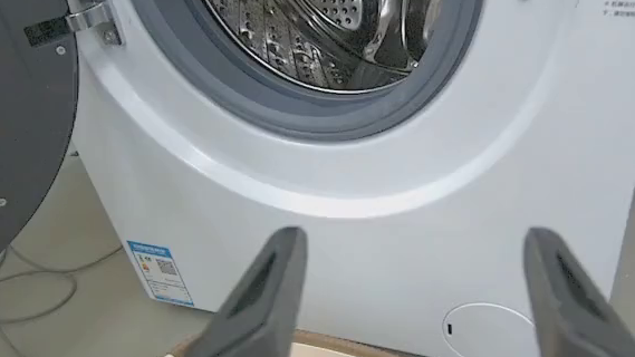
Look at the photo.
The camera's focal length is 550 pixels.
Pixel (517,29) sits 16.3 inches from the camera.
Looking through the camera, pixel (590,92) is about 15.5 inches away.
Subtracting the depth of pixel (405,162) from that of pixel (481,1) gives -4.2 inches.
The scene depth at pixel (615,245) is 18.0 inches.
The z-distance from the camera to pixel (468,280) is 21.8 inches.
